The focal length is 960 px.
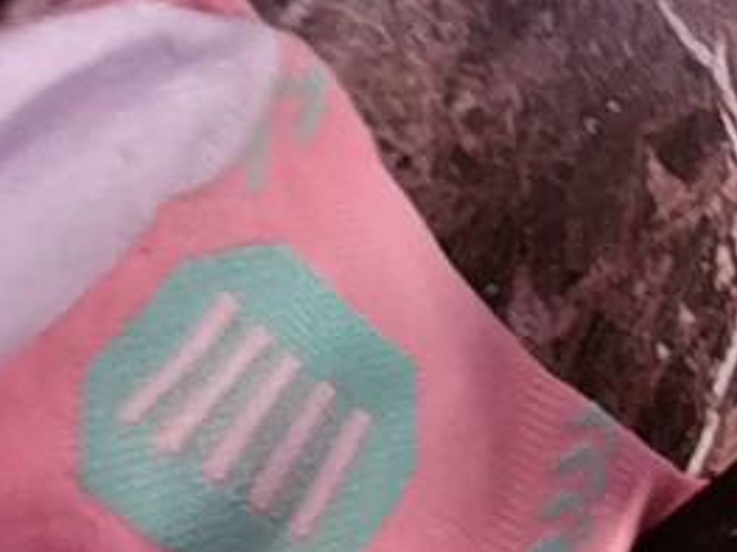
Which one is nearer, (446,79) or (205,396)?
(205,396)

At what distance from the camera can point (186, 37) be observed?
5.13 inches

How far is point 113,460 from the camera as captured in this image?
12.3 cm

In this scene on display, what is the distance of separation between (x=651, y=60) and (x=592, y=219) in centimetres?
4.4

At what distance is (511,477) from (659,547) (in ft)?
0.130

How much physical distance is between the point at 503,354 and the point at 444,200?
30 mm

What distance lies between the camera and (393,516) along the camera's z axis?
14.8 centimetres

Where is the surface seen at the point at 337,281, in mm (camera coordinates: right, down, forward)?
(-5, 1, 146)

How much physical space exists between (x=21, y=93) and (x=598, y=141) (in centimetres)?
12.3

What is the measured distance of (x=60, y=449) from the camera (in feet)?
0.392

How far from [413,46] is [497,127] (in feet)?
0.079

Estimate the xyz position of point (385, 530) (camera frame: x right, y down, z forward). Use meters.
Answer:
(0.002, 0.040, 0.147)

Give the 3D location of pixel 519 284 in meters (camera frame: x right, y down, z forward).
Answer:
(0.029, 0.002, 0.182)

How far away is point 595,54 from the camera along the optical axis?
198 millimetres

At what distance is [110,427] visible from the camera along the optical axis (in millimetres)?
123

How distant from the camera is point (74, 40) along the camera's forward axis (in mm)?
122

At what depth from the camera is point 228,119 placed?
13.3 centimetres

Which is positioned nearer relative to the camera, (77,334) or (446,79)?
(77,334)

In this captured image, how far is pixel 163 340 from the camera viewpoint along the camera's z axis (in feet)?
0.419

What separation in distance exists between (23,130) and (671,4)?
15.9cm
